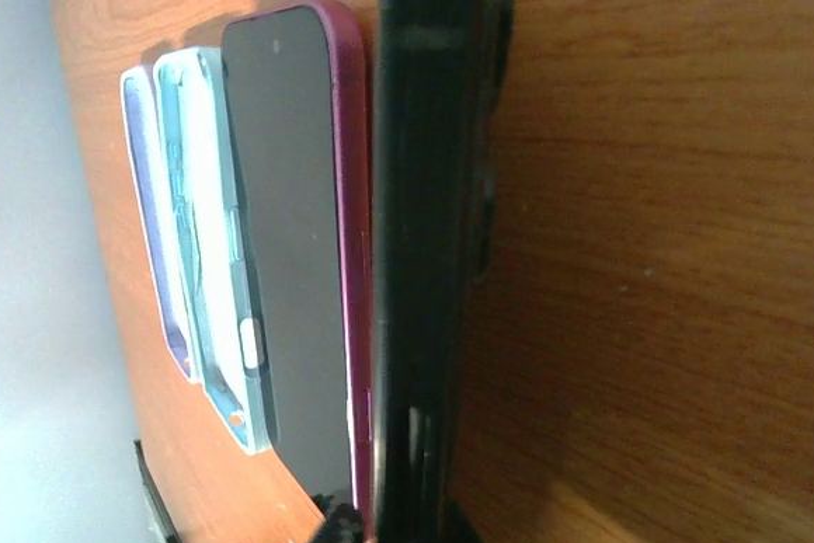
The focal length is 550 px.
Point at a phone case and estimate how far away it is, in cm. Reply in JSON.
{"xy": [138, 87], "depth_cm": 27.5}
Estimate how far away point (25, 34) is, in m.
0.59
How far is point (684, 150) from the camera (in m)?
0.07
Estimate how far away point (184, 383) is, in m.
0.38
